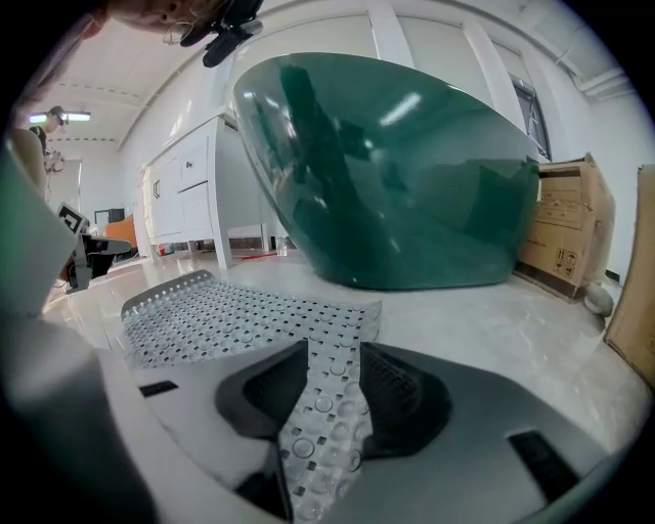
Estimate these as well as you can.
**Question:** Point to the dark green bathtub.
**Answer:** (389,175)

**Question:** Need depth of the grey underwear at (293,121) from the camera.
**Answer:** This image doesn't seem to have a grey underwear in it.

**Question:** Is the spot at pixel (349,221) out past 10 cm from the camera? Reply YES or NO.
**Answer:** YES

